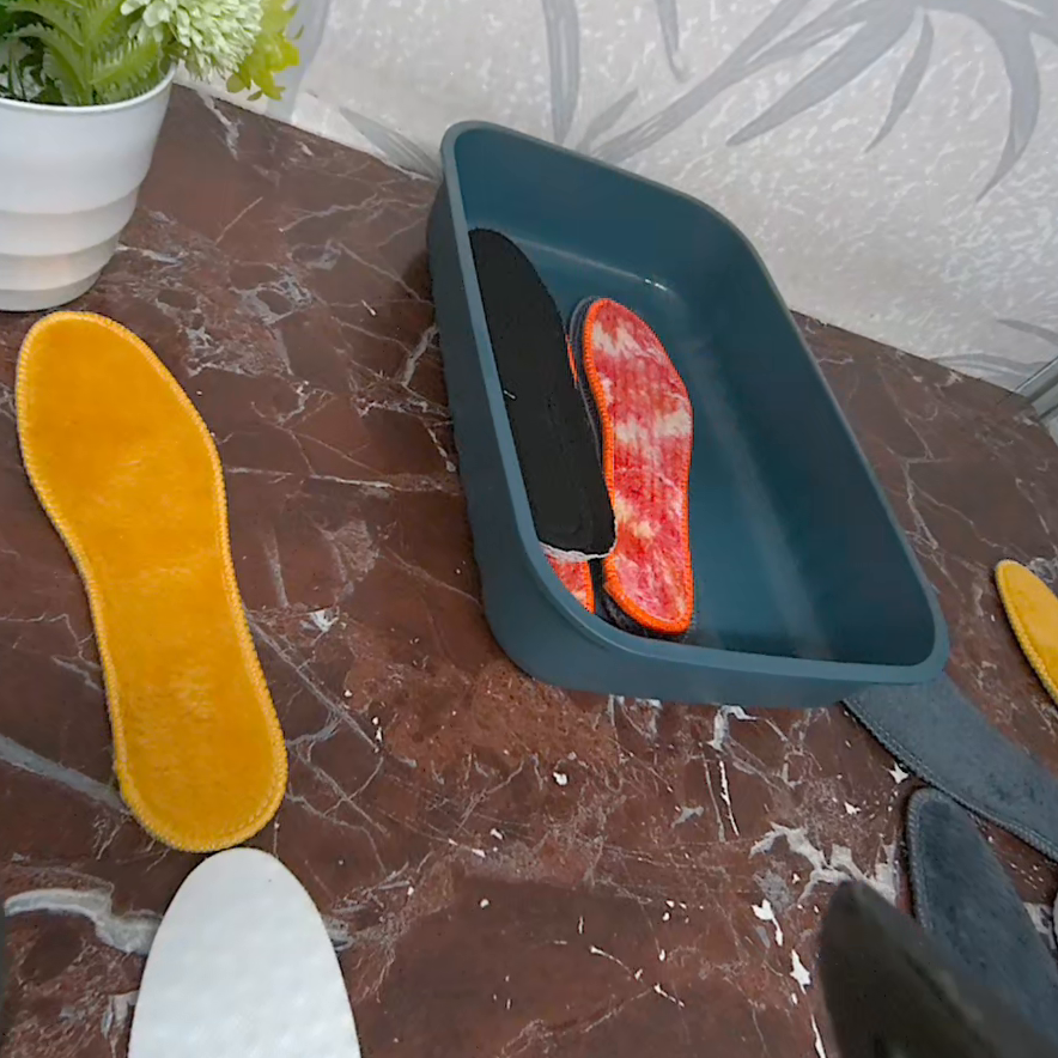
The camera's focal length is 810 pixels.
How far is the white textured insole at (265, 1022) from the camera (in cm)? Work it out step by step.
Physical size ≈ 6.8 cm
Edge pixels: (133, 1022), (352, 1022)
Size in pixels = 352 - 133 = 219 px
Distance from the camera = focal length * physical size / size in pixels = 810 * 6.8 / 219 = 25.2 cm
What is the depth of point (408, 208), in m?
0.561
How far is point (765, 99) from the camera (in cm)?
60.8
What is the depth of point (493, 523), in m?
0.357
